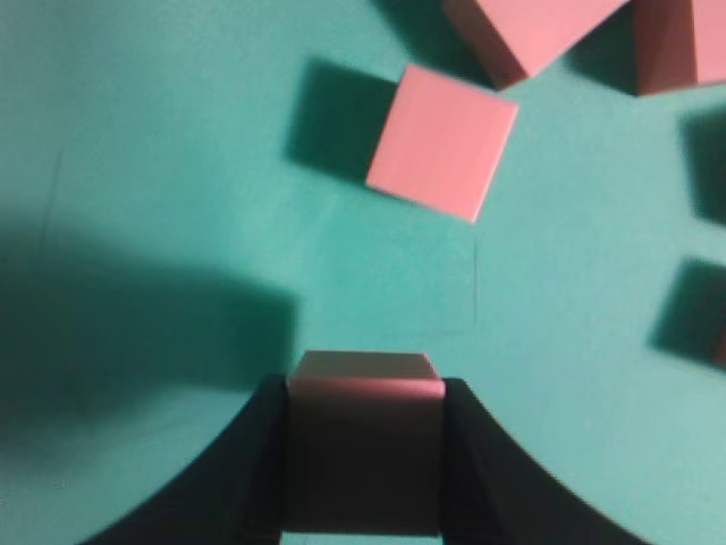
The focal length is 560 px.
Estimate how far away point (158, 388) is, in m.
0.177
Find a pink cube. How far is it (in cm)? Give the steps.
Pixel: (447, 130)
Edges: (421, 204), (463, 83)
Apparent size = sqrt((463 - 421)^2 + (204 - 83)^2) = 128 px
Real size: about 3.1 cm
Depth = focal length * real size / apparent size = 560 * 3.1 / 128 = 13.6 cm
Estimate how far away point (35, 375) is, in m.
0.177
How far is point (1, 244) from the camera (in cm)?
17.1
